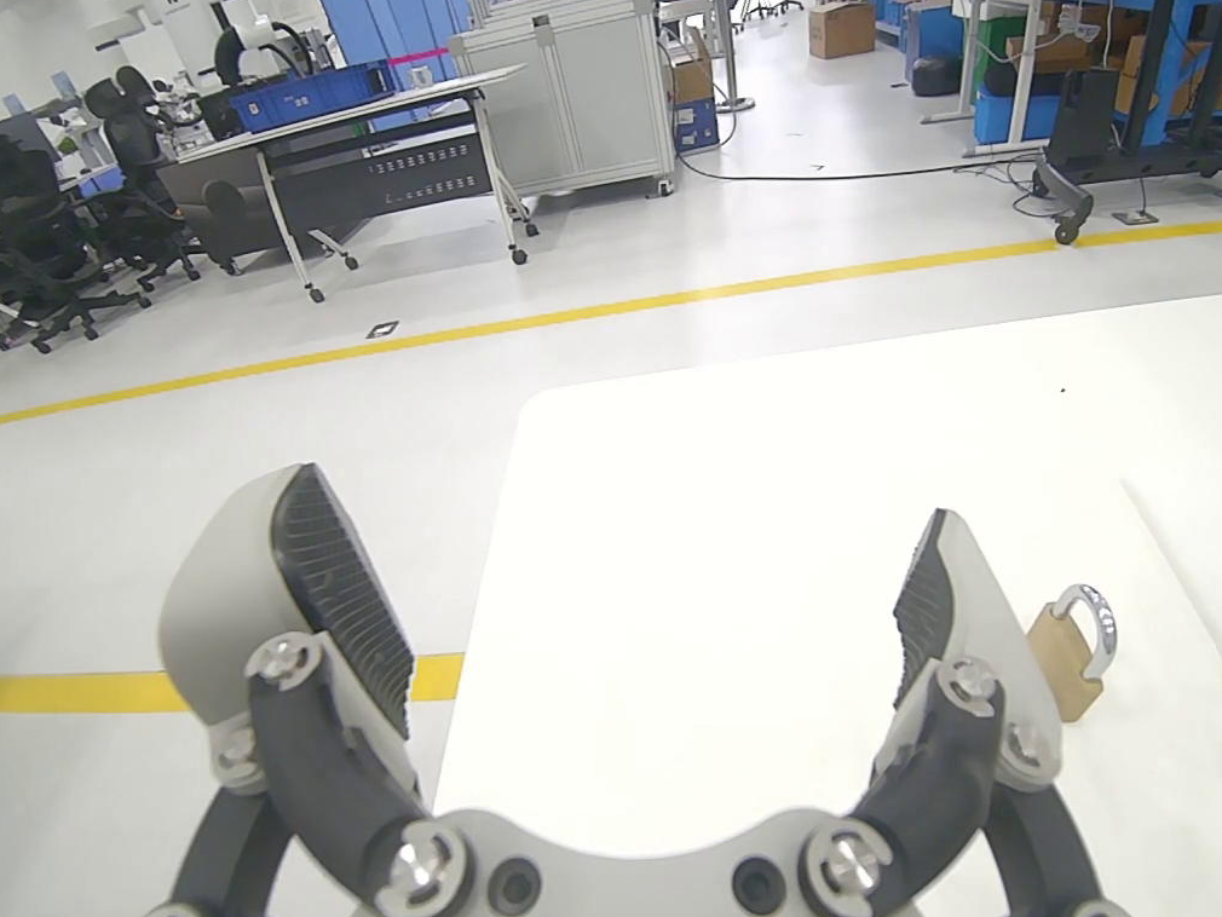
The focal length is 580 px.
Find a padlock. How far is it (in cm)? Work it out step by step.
Pixel: (1070, 656)
Edge pixels: (1058, 599), (1099, 694)
Span in pixels = √((1099 - 1058)² + (694 - 599)²) = 103 px
Actual span ≈ 4.5 cm
Depth = focal length × actual span / span in pixels = 580 × 4.5 / 103 = 25.3 cm
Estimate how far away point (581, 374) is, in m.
1.909
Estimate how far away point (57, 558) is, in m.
1.702
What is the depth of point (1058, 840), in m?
0.073
